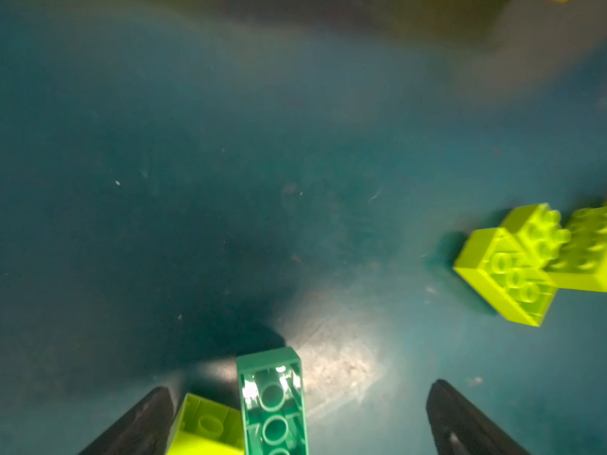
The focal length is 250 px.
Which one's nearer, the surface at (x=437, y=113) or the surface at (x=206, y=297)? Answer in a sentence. The surface at (x=206, y=297) is closer to the camera.
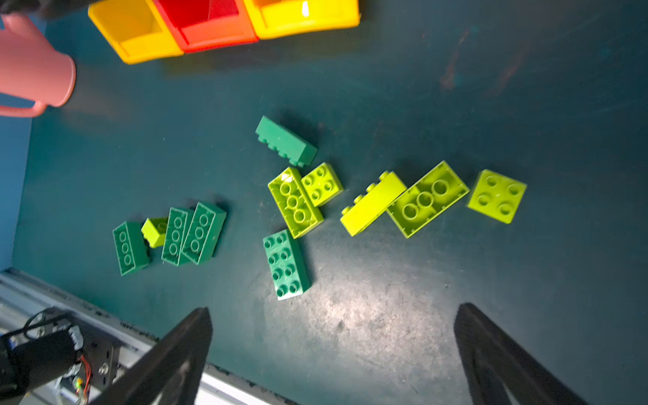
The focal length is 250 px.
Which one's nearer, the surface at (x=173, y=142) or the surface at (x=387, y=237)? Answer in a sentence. The surface at (x=387, y=237) is closer to the camera.
